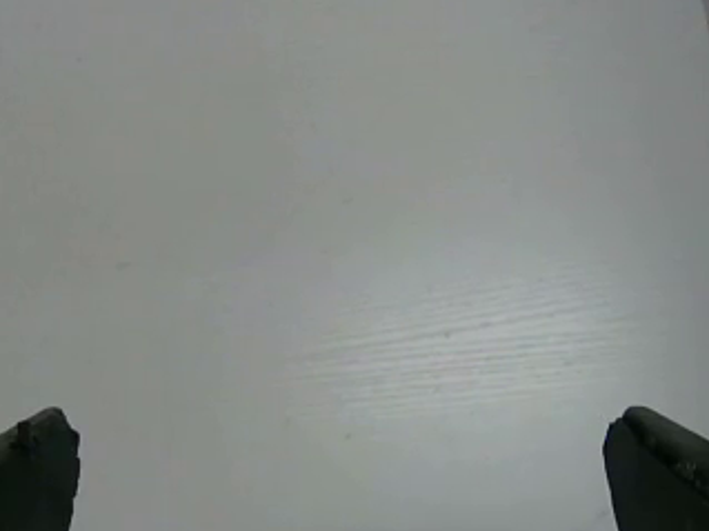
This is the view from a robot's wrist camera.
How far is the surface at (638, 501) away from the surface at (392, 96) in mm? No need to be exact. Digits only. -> 467
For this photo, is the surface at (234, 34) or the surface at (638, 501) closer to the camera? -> surface at (638, 501)
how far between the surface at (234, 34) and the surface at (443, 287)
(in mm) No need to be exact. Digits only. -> 220
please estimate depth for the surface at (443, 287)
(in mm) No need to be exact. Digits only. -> 548
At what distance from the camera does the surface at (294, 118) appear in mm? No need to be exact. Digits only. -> 574
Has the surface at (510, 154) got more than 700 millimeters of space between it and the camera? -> no
